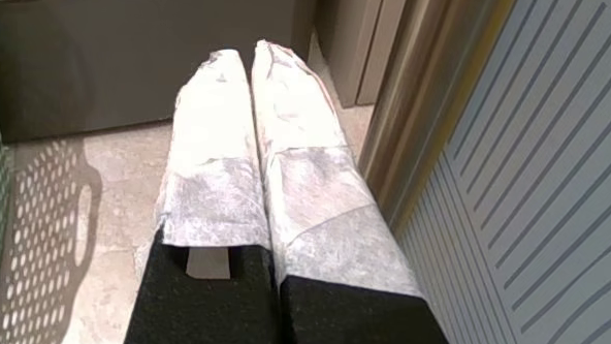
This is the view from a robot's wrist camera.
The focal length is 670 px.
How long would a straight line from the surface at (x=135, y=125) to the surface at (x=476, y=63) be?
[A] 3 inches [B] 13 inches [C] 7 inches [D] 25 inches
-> D
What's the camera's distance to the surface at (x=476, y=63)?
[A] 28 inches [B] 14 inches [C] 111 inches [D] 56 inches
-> B
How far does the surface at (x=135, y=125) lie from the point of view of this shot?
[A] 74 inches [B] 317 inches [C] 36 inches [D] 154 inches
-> C
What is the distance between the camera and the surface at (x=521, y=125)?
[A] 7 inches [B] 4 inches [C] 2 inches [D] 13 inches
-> D
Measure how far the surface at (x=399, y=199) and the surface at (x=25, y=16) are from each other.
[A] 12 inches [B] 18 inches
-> B
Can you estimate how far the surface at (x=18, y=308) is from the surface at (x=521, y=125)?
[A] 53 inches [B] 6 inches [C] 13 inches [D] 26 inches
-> D
